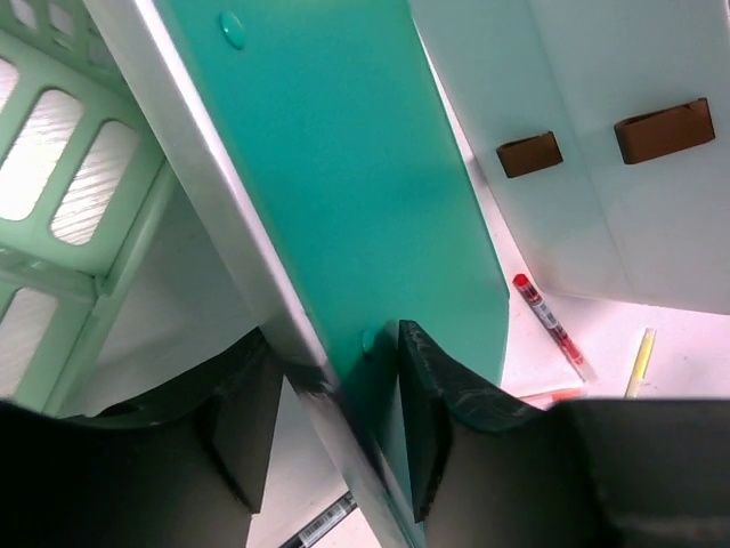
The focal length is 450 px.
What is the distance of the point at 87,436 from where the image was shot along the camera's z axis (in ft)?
0.145

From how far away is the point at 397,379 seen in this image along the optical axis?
0.141 metres

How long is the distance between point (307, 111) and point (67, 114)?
128mm

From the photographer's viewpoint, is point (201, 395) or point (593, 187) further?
point (593, 187)

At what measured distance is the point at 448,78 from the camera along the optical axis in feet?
0.967

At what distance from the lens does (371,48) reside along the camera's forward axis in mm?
175

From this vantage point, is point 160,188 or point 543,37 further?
point 543,37

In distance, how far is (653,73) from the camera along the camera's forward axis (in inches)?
8.12

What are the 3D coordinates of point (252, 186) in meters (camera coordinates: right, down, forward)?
(-0.023, -0.020, 0.099)

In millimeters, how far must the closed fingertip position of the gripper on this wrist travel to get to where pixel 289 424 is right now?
128

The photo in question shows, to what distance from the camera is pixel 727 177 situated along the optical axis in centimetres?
21.2

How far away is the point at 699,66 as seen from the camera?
19.2 cm

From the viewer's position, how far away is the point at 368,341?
0.130 meters

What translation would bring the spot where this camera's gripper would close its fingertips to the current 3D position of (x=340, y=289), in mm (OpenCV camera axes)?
(1, -14, -27)

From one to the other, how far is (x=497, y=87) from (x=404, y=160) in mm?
131

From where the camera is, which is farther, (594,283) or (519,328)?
(519,328)

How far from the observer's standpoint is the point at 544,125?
263 millimetres

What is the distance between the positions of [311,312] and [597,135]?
215 mm

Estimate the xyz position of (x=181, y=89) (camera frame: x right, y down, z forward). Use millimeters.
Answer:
(-34, -37, 87)

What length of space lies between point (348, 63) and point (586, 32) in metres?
0.138

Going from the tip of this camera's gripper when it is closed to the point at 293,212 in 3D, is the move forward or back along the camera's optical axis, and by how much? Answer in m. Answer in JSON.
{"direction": "back", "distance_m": 0.039}

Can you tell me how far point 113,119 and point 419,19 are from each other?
197 mm

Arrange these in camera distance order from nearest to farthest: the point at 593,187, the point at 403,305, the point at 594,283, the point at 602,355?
the point at 403,305 → the point at 593,187 → the point at 594,283 → the point at 602,355

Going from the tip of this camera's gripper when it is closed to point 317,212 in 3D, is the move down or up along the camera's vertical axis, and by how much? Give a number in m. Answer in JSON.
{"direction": "up", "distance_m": 0.034}

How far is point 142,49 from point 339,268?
68 millimetres

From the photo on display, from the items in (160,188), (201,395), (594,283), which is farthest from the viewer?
(594,283)

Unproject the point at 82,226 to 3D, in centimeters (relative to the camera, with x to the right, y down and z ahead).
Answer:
(-12.0, -2.3, 19.4)
